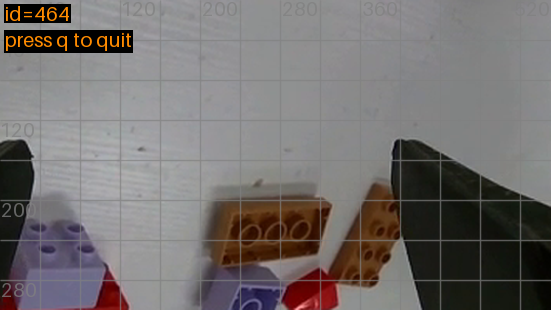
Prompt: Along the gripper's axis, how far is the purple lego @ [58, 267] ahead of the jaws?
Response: Close to 0.012 m.

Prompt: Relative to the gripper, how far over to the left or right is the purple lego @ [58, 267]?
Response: 0.061 m to the left.

